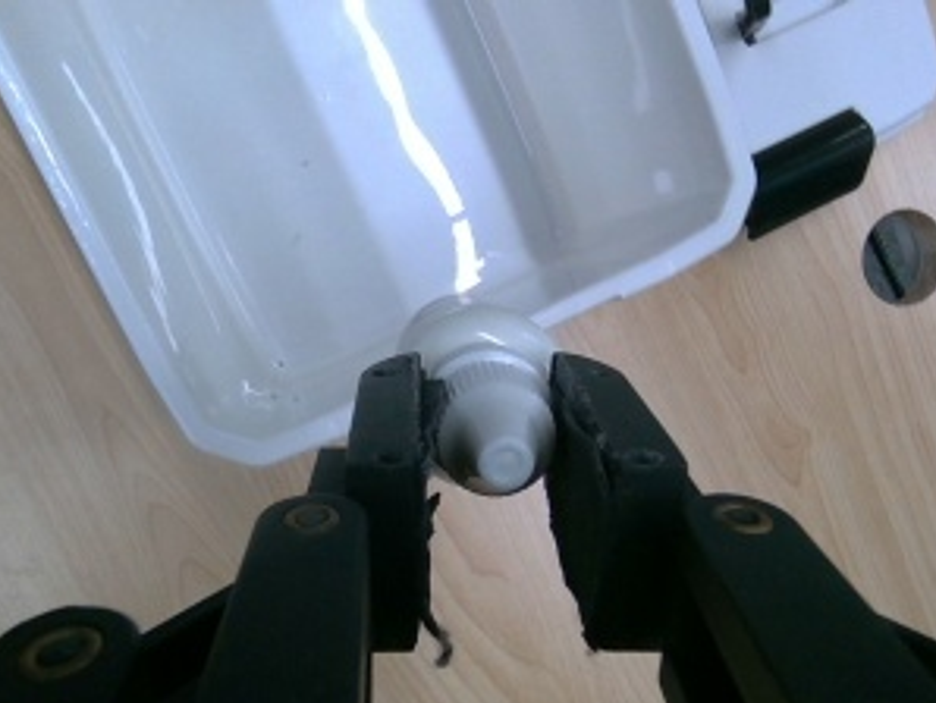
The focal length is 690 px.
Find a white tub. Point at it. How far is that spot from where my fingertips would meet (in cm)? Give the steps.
Where the fingertips would meet: pixel (486, 415), depth: about 11.2 cm
White tub: pixel (287, 174), depth: about 29.7 cm
Forward = object depth - fingertip depth = 29.7 - 11.2 = 18.5 cm
Right of the fingertips: about -7.2 cm
Down from the fingertips: about -9.4 cm
Straight-line distance = sqrt(forward^2 + right^2 + down^2) = sqrt(18.5^2 + (-7.2)^2 + (-9.4)^2) = 22.0 cm
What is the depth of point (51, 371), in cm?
29.1
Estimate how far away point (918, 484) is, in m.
0.36
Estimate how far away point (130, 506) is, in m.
0.30
